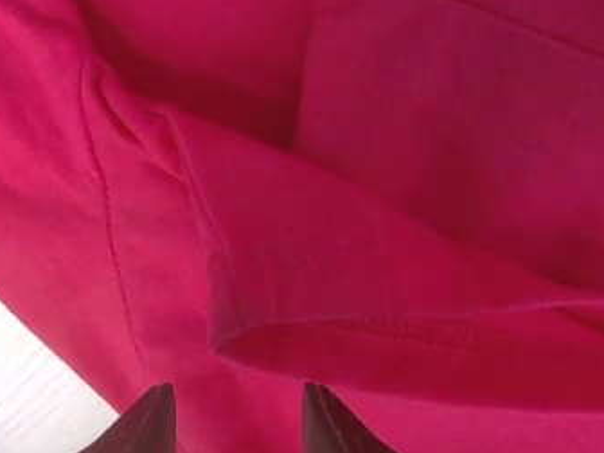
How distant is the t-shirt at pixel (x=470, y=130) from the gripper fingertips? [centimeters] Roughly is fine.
About 8 centimeters from the t-shirt at pixel (x=470, y=130).
